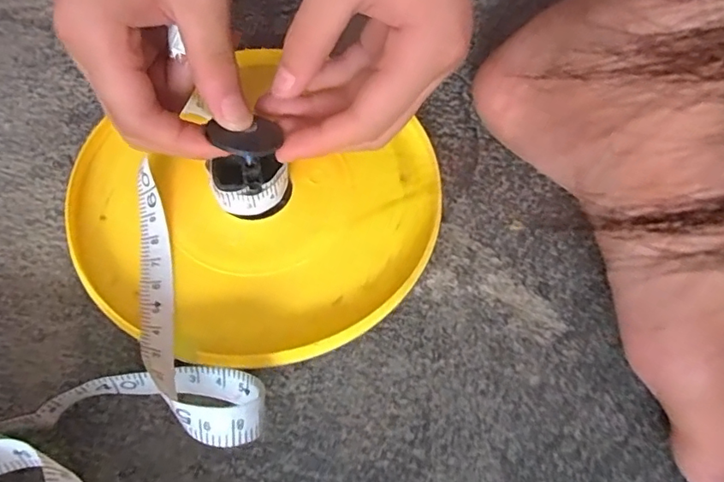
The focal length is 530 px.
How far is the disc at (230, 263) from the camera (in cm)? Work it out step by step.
Edges: (66, 242), (436, 242)
Physical size ≈ 15.5 cm
Size in pixels = 436 - 66 = 370 px
Distance = focal length * physical size / size in pixels = 530 * 15.5 / 370 = 22.2 cm
